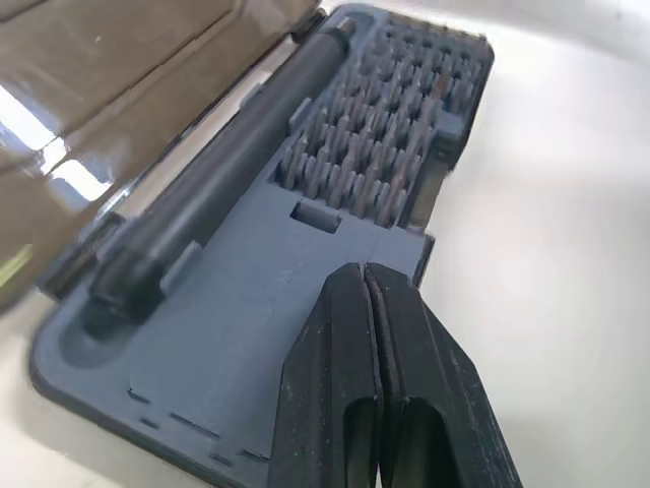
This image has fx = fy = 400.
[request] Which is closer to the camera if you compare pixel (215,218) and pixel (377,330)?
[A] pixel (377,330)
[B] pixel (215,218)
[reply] A
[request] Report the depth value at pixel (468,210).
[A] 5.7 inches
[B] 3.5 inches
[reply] A
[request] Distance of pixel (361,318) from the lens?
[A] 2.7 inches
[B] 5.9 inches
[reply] A
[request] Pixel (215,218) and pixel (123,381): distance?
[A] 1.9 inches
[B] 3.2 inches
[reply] A
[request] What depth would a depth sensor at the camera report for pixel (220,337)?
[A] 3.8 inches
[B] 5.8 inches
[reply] A
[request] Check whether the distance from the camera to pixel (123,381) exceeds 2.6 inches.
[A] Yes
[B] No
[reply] A
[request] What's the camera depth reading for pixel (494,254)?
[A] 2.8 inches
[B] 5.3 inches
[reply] B
